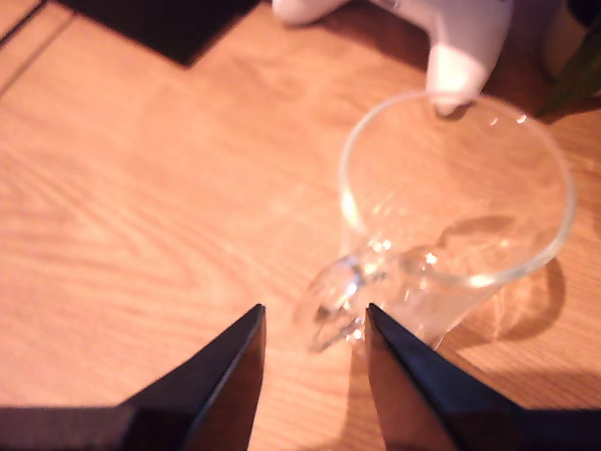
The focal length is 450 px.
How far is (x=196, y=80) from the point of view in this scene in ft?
0.972

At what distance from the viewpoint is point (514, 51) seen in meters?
0.310

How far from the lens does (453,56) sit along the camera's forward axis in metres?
0.255

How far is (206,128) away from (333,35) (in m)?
0.118

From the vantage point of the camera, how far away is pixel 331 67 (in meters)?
0.302

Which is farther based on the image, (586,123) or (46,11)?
(46,11)

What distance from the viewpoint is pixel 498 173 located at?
14.8 cm

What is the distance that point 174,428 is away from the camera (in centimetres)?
6.8

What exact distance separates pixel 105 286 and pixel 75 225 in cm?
4.2

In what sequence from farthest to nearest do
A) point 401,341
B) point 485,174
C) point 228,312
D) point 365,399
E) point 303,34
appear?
point 303,34 → point 228,312 → point 365,399 → point 485,174 → point 401,341

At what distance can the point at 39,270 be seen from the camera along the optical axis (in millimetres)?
231

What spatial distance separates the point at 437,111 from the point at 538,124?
17.6 centimetres

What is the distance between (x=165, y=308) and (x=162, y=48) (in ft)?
0.596

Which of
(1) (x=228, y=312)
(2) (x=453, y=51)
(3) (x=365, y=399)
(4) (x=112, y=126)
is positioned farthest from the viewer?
(4) (x=112, y=126)

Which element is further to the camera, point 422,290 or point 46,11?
point 46,11

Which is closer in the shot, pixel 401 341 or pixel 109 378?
pixel 401 341

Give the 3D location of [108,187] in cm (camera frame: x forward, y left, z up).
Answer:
(25.6, 10.8, 2.2)

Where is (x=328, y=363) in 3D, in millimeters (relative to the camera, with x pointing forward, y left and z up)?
(205, -13, -63)

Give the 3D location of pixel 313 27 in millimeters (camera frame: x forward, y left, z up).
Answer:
(322, -9, 143)

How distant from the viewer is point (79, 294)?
0.736ft

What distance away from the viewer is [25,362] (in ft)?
0.685

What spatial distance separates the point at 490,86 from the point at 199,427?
0.946ft

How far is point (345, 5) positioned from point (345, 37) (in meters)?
0.034
